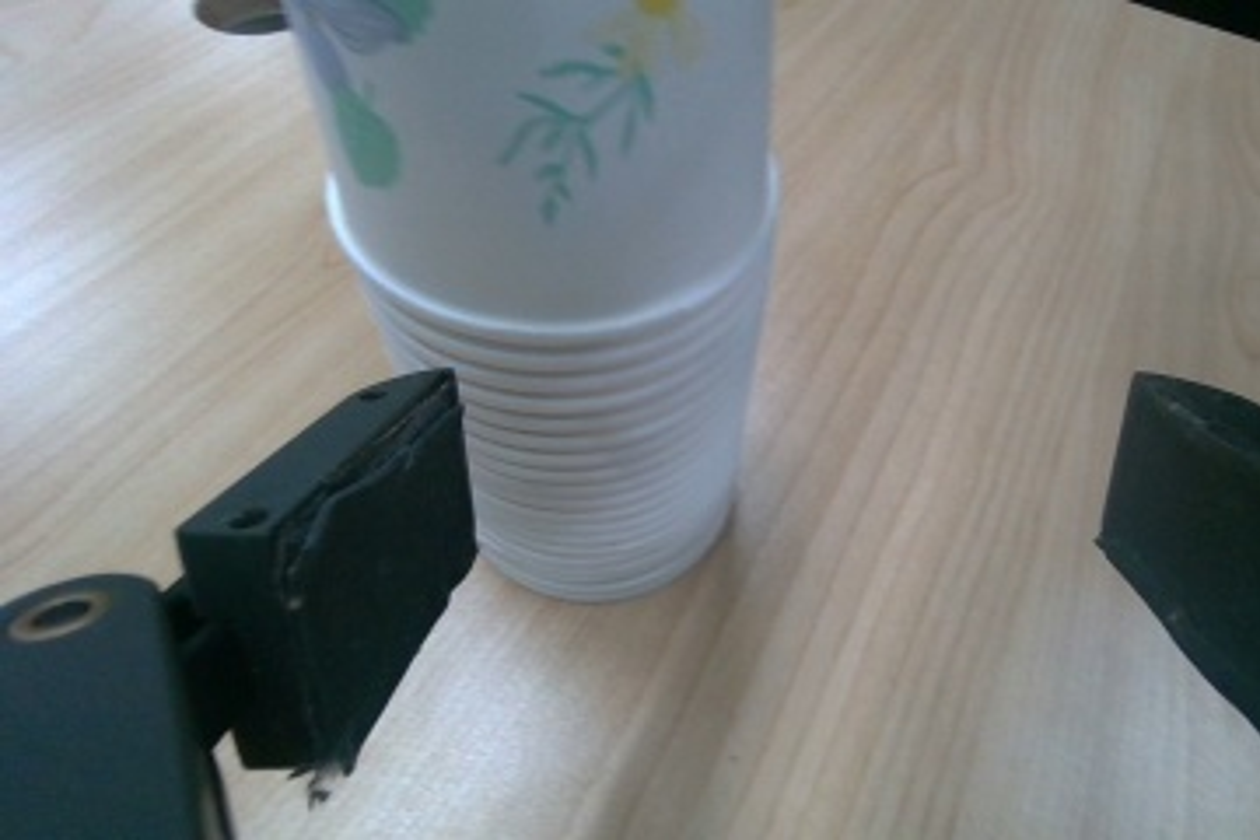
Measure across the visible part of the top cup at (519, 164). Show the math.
Real span ≈ 5.8 cm
Edges: (334, 164), (764, 164)
Apparent span = 764 - 334 = 430 px
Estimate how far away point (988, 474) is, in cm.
21.7
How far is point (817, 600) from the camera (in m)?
0.190
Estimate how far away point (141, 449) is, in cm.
19.5
